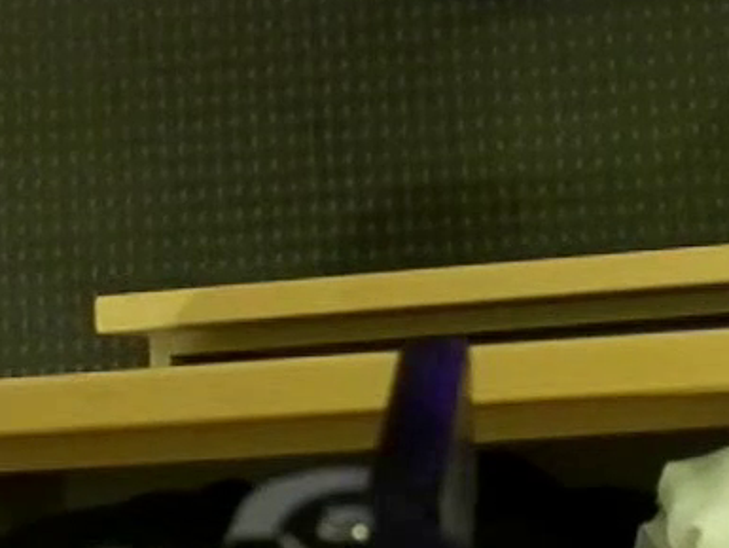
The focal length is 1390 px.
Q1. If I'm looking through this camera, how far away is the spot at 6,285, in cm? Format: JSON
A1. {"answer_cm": 157.7}

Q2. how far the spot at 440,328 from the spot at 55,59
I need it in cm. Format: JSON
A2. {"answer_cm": 97.2}

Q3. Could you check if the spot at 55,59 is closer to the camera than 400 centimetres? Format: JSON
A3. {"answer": true}

